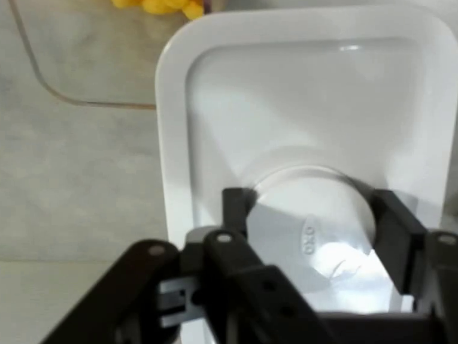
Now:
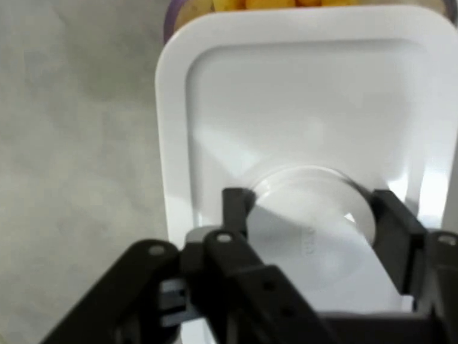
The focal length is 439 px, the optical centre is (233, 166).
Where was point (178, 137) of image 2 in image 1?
moved
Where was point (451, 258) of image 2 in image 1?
on the gripper
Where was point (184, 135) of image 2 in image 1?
moved
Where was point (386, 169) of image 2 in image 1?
moved
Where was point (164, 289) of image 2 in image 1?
on the gripper
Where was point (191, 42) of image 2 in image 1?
moved
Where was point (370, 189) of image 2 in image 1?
moved
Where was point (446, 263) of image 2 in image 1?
on the gripper
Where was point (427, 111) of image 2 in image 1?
moved
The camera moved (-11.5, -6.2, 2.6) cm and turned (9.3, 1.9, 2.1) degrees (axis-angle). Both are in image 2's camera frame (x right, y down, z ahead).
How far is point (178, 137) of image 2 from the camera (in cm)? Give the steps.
Same point in image 1: it moved, so can't triangulate
Estimated depth ≈ 16.4 cm
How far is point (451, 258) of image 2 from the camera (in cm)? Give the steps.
Same point in image 1: it moves with the camera, so can't triangulate
Estimated depth ≈ 11.4 cm
